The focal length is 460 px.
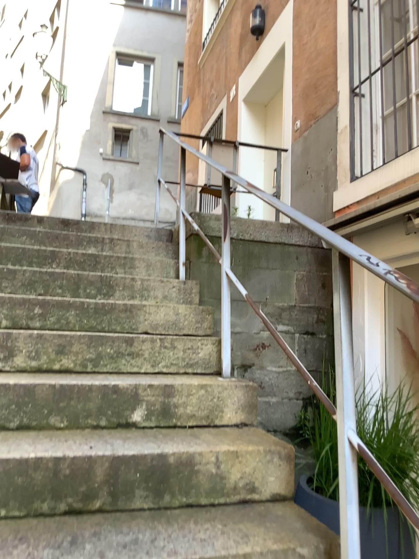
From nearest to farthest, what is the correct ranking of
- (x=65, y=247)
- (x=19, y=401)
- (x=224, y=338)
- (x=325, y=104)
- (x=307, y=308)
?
1. (x=19, y=401)
2. (x=224, y=338)
3. (x=65, y=247)
4. (x=307, y=308)
5. (x=325, y=104)

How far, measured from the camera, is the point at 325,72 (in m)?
3.75

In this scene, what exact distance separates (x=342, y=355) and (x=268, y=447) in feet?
1.97

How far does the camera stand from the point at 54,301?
7.58ft

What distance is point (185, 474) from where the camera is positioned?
56.6 inches

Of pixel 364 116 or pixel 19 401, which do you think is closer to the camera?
pixel 19 401

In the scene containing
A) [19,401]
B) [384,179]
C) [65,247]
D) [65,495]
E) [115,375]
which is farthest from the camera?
[65,247]

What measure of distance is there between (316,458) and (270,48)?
169 inches

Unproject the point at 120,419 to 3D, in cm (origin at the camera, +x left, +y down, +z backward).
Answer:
(33, 52, -170)

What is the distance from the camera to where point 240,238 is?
331 cm

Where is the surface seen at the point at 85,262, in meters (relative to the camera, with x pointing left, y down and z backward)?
(0.78, -0.10, -2.87)

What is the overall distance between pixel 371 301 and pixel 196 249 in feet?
4.13

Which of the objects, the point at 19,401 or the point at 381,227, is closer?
the point at 19,401

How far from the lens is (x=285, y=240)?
11.1ft

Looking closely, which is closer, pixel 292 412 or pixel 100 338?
pixel 100 338

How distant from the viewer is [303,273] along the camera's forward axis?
11.0 feet

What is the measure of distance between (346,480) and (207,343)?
1208mm

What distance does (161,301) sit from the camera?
2607 mm

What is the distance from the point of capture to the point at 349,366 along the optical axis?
1.13m

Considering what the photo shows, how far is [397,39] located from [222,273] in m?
2.21

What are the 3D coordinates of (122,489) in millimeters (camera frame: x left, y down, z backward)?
(260, 623, -1367)

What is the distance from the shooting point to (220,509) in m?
1.41

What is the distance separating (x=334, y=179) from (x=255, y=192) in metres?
2.05
